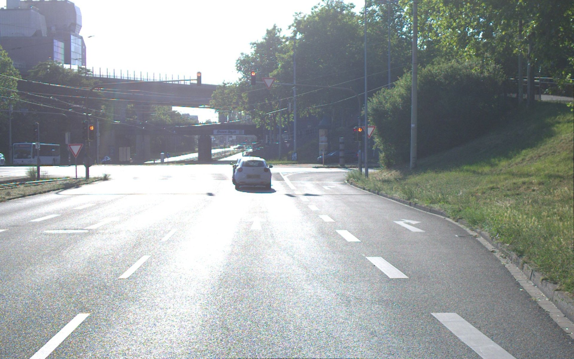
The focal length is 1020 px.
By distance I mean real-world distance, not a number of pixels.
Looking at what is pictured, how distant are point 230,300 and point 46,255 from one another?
224 inches

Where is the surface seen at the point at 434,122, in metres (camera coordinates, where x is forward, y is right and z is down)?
(61.41, 8.98, -3.20)

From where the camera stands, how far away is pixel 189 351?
26.3 feet

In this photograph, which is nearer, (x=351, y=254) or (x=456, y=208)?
(x=351, y=254)

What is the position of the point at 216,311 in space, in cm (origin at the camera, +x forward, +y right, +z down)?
(1010, -67, 133)

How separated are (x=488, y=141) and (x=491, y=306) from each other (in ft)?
155

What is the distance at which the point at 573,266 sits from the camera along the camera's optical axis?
36.0 feet

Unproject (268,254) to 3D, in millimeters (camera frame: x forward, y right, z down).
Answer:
(16087, -267, 1220)

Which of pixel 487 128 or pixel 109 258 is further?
pixel 487 128

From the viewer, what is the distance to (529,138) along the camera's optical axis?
52041 millimetres

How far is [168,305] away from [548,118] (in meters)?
47.5

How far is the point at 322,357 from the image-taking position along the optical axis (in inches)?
309

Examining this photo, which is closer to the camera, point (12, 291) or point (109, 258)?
point (12, 291)

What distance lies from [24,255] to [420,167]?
4260 cm

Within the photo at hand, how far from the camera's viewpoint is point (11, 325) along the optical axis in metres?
9.18

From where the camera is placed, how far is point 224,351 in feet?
26.5

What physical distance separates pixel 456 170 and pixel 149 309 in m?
39.2

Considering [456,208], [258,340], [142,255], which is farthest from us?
[456,208]

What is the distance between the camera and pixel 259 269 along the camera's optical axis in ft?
45.7

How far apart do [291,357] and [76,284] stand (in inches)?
199

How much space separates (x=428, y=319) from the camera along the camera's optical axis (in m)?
9.63

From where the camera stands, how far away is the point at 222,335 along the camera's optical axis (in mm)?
8775

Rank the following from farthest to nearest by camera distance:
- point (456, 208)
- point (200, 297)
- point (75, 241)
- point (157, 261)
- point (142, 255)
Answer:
point (456, 208)
point (75, 241)
point (142, 255)
point (157, 261)
point (200, 297)
